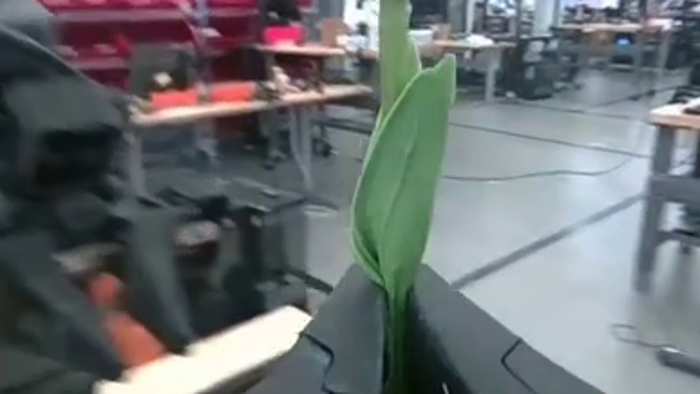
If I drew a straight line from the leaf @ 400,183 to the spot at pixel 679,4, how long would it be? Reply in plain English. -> Close to 592 cm.
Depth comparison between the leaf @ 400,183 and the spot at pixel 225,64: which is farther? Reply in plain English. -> The spot at pixel 225,64 is the more distant one.
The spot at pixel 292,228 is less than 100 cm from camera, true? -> no
